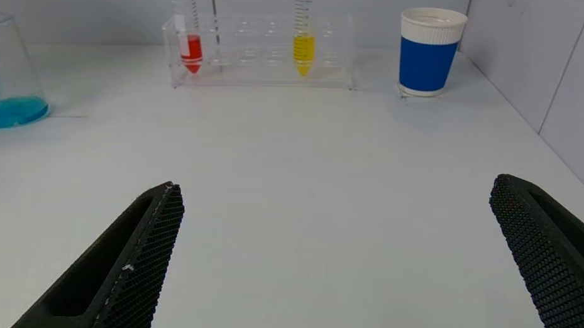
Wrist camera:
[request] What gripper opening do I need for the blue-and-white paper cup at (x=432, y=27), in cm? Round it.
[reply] Probably around 6 cm.
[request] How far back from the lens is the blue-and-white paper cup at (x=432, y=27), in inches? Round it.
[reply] About 18 in.
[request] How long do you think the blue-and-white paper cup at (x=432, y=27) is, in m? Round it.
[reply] 0.11 m or so.
